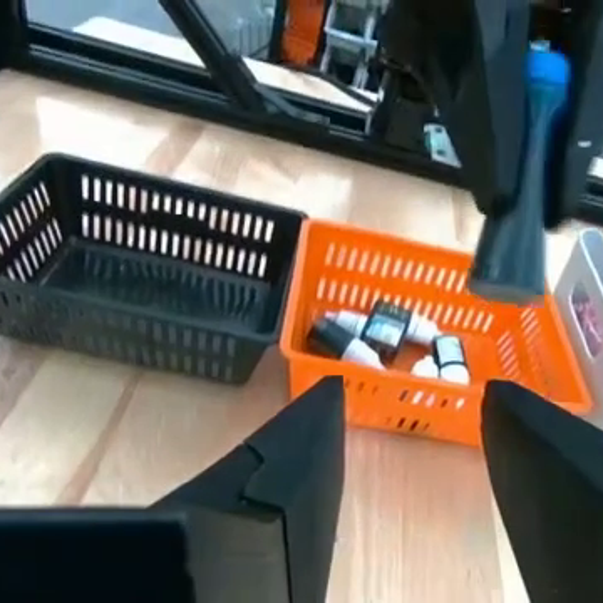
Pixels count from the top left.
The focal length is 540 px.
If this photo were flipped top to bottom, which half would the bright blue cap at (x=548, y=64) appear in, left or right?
Right.
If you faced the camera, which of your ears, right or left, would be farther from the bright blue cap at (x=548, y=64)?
Right.
